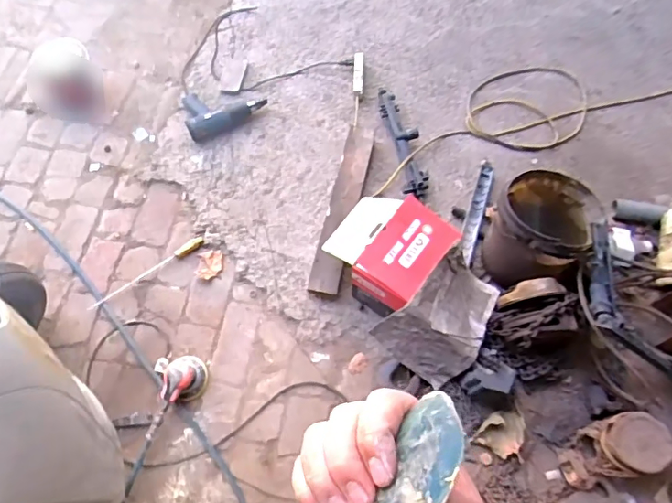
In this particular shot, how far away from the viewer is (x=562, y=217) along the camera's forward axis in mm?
1408

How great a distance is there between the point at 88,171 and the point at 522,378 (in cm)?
143.9

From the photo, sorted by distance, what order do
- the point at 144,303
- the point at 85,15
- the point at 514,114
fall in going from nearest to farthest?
the point at 144,303 < the point at 514,114 < the point at 85,15

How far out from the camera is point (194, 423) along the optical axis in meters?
1.348

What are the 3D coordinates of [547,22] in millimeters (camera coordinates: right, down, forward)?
(792, -856, 1914)

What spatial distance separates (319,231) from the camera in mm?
1519

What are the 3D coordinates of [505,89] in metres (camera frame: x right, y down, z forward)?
(0.583, -0.558, 1.759)

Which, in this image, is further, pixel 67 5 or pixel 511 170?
pixel 67 5

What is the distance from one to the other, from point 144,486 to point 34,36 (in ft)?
5.221

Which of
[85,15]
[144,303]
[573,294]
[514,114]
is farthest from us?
[85,15]

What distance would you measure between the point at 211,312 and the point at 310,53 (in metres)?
0.970

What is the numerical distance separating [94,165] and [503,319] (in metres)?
1.323

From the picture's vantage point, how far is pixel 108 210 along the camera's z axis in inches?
62.22

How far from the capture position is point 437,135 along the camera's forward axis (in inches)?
64.62

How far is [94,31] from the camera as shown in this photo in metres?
1.871

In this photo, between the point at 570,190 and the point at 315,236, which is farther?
the point at 315,236

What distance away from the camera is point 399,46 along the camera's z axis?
1.838 m

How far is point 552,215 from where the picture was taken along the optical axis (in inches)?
56.31

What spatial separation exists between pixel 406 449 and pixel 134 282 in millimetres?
1381

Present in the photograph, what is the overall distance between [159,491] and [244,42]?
1.451m

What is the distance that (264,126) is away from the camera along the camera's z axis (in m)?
1.672

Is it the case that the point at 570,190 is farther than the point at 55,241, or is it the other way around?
the point at 55,241

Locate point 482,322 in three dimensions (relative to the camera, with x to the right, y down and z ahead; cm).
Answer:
(39.1, 18.9, 136.4)
